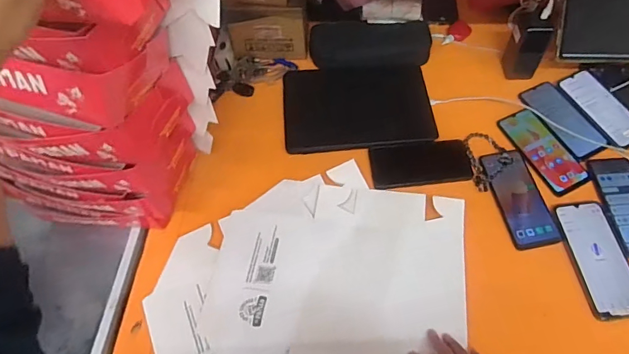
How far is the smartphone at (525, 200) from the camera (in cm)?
67.6
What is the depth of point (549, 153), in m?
0.714
